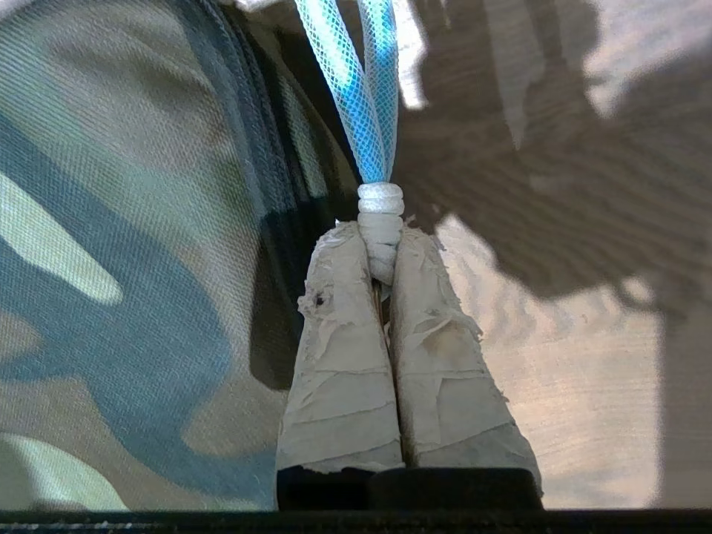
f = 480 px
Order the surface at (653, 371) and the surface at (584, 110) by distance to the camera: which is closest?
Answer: surface at (584, 110)
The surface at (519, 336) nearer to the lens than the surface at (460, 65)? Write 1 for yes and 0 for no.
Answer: 0
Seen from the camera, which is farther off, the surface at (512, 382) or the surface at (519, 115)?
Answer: surface at (512, 382)
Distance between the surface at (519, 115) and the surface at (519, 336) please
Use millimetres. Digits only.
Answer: 152
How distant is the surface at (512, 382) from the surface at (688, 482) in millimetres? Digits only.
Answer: 181
